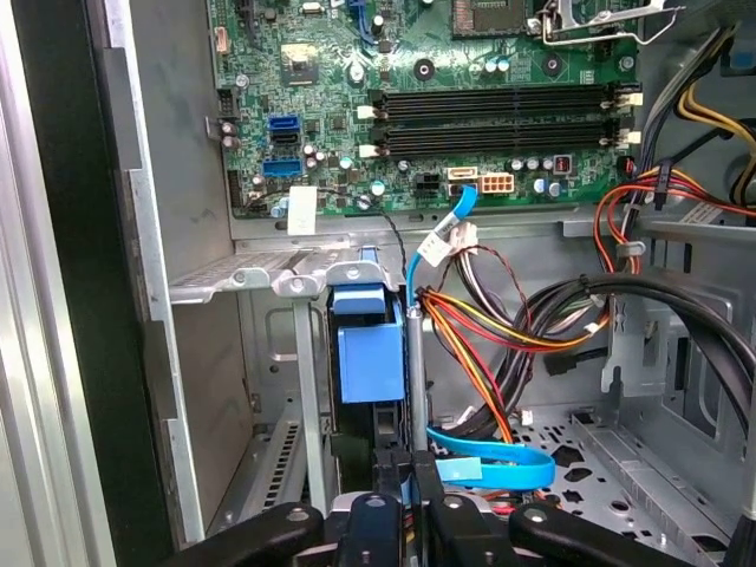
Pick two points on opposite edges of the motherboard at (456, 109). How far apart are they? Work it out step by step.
Physical size ≈ 23.8 cm
Edges: (219, 109), (631, 109)
Size in the image = 631 − 219 = 412 px
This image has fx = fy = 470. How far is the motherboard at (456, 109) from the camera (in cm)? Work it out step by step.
Distance from the camera = focal length × physical size / size in the image = 470 × 23.8 / 412 = 27.2 cm
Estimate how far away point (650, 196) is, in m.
0.278
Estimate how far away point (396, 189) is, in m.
0.283
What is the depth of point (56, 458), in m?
0.143
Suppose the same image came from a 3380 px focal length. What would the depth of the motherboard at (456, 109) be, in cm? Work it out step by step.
Distance from the camera = focal length × physical size / size in the image = 3380 × 23.8 / 412 = 195.3 cm
